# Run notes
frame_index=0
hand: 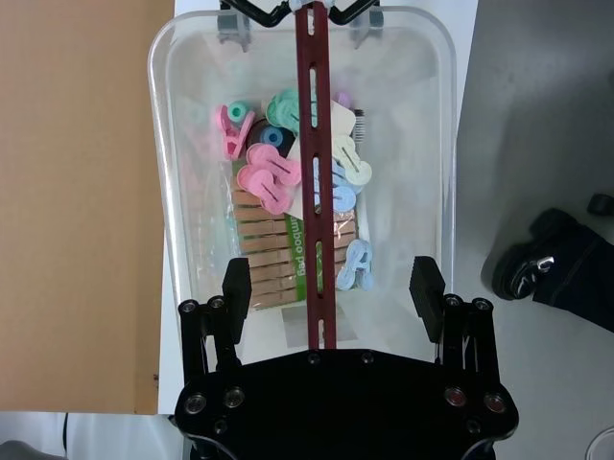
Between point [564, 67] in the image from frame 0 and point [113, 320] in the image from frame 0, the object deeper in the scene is point [564, 67] in the image from frame 0.
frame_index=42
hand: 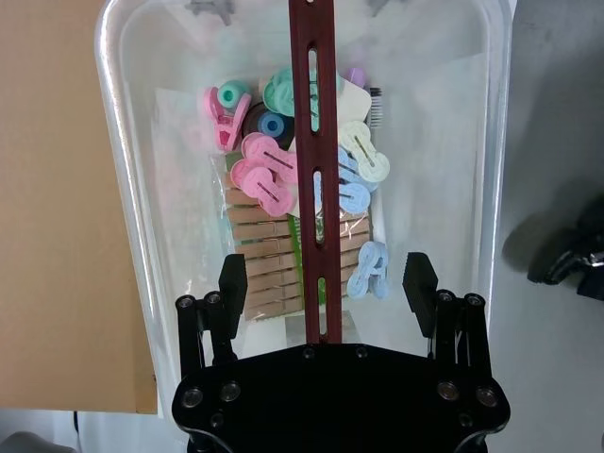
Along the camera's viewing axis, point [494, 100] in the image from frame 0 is 1027 mm out.
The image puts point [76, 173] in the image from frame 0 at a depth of 409 mm.
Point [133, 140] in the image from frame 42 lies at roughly 188 mm from the camera.
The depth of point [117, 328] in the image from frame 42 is 412 mm.
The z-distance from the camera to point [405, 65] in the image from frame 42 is 286 mm.
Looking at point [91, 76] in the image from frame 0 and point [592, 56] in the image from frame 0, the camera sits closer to point [91, 76] in the image from frame 0.
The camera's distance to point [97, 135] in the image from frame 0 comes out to 404 mm.
